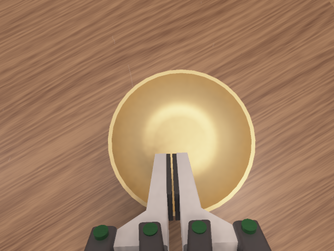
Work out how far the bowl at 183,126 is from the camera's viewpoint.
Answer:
225 millimeters.
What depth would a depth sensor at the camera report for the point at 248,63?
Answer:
Roughly 239 millimeters from the viewpoint.
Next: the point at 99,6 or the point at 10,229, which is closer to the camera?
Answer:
The point at 10,229, I think.
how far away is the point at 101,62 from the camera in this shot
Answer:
Looks like 241 millimeters.
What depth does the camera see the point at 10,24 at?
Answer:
It's roughly 249 millimeters from the lens.
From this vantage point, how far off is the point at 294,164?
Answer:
The point at 294,164 sits about 222 millimeters away.
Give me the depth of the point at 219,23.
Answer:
The point at 219,23 sits about 246 millimeters away.
